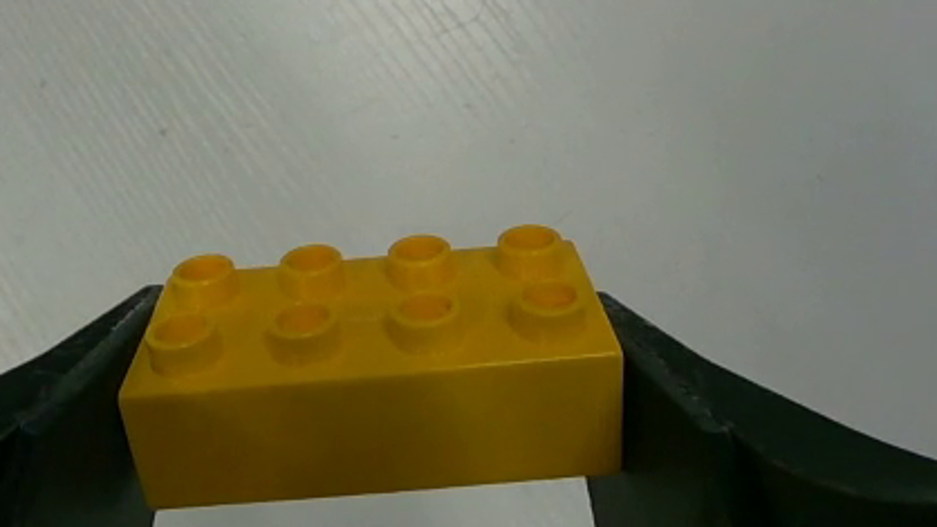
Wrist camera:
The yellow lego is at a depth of 4 in.
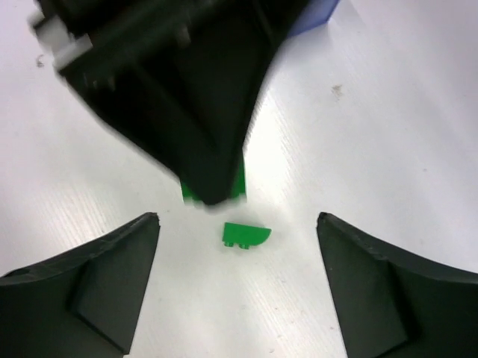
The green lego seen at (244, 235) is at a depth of 11 in.
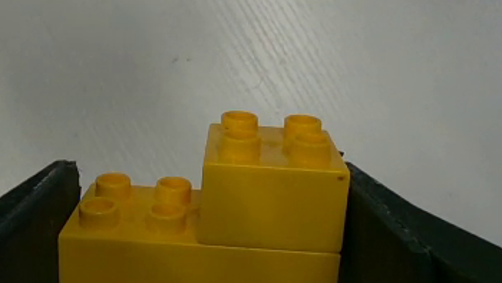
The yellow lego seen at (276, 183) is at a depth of 5 in.
